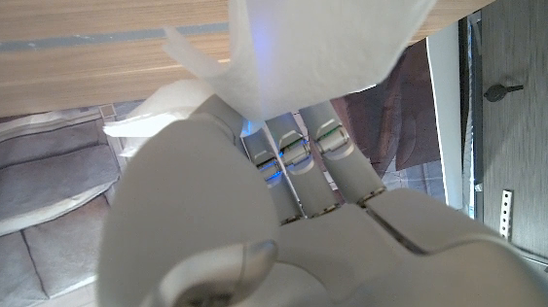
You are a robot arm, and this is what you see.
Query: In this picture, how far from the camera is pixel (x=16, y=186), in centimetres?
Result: 39.6
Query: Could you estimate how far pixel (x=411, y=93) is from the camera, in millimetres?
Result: 606
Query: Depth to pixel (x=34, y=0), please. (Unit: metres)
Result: 0.144
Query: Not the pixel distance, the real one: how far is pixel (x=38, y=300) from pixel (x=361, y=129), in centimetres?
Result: 80.5
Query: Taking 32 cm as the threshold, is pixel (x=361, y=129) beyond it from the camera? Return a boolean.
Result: True
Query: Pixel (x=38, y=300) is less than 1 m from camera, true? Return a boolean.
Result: True
